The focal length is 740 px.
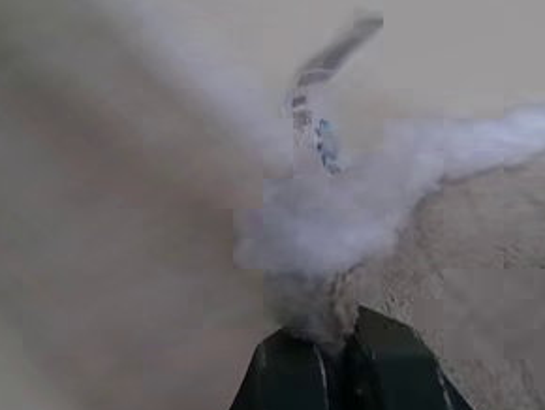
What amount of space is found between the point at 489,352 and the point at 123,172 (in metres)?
0.13

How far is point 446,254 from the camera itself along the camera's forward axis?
4.29 inches

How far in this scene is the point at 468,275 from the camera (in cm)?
10.7

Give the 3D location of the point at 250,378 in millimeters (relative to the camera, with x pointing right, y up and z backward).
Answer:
(-2, -18, -76)

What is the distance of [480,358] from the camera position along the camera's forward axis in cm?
9.7

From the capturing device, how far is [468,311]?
0.336 feet

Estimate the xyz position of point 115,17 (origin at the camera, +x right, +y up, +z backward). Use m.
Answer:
(-0.051, 0.060, -0.248)

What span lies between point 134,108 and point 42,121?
2.7 centimetres

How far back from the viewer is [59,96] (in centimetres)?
22.4

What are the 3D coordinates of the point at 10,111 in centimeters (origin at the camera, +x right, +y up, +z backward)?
(-7.7, 2.7, -22.2)

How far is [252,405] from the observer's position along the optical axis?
0.07m

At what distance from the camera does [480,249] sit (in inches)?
4.33

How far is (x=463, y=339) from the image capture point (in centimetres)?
9.9

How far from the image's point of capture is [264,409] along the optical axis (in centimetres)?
6.9
